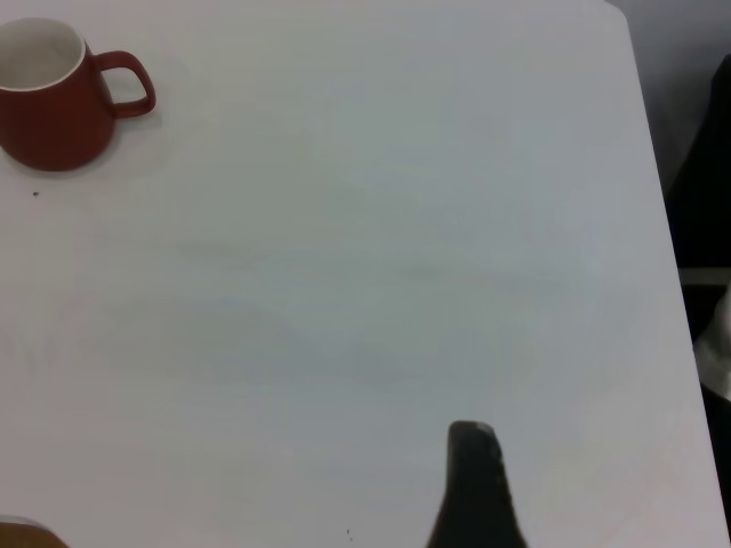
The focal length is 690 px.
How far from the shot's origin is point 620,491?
1.508 ft

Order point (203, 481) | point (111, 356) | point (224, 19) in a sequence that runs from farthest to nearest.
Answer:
point (224, 19)
point (111, 356)
point (203, 481)

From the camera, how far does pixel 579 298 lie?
20.93 inches

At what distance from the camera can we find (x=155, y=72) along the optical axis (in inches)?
24.47

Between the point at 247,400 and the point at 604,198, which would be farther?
the point at 604,198

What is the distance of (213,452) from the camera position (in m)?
0.456

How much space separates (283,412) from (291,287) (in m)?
0.098

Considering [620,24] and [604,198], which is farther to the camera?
[620,24]

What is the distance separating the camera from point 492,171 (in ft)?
1.933

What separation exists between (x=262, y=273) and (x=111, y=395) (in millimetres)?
136

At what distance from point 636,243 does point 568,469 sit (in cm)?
20.1

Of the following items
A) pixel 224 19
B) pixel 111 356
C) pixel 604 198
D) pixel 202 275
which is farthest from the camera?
pixel 224 19

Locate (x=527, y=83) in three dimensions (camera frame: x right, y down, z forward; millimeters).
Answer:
(154, -181, 643)

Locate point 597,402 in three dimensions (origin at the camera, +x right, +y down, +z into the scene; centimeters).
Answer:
(16.7, 8.6, 49.0)

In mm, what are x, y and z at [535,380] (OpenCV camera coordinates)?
(125, 72, 495)

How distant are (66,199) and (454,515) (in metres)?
0.523

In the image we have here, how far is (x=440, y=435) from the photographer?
18.55 inches

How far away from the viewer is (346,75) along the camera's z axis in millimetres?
635

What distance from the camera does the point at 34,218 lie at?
0.538 meters

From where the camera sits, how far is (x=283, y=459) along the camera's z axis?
0.457m

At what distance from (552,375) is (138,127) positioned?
0.389 meters

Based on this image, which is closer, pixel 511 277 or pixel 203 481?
pixel 203 481

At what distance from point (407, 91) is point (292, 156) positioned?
0.128 m
